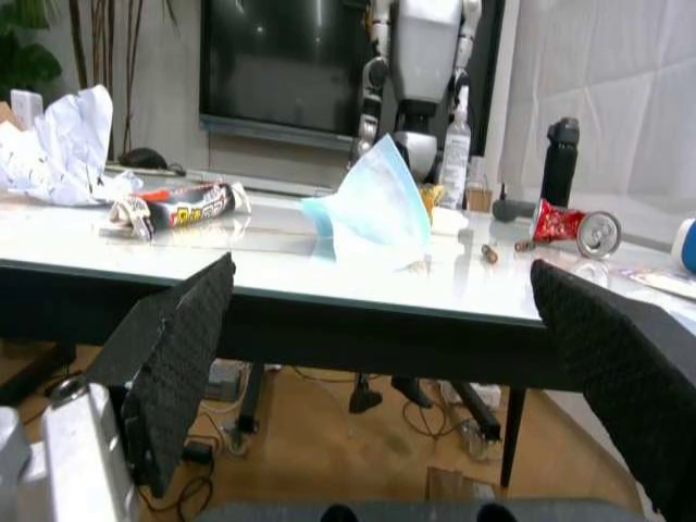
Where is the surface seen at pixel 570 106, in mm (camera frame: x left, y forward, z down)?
(-1145, 1792, -607)

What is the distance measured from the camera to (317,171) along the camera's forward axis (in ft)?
8.542

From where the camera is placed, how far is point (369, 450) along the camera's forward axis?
143.0cm

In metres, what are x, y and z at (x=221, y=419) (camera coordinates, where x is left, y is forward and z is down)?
(0.524, 1.459, 0.486)

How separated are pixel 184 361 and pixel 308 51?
2.514m

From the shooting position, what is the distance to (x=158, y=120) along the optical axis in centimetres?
246.8

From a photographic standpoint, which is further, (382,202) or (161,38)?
(161,38)

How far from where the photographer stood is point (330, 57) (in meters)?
2.364

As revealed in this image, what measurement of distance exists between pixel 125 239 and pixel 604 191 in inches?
73.95

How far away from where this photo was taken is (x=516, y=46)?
228.6cm

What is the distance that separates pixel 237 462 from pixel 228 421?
19.4 cm

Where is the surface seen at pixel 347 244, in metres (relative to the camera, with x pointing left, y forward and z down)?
(-0.001, 0.325, -0.014)

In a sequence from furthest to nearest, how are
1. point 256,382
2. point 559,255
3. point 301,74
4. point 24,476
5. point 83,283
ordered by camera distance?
point 301,74, point 256,382, point 559,255, point 83,283, point 24,476

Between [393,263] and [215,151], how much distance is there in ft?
8.152

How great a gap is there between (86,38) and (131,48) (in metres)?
0.244

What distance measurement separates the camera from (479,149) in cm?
252.1

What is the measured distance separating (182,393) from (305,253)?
0.809 feet

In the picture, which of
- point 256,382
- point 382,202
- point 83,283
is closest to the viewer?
point 83,283

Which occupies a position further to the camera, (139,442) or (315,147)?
(315,147)

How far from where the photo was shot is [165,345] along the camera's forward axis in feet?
0.269

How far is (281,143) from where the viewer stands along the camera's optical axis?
2.552 m

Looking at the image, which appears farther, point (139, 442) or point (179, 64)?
point (179, 64)

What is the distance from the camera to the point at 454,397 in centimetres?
177.2
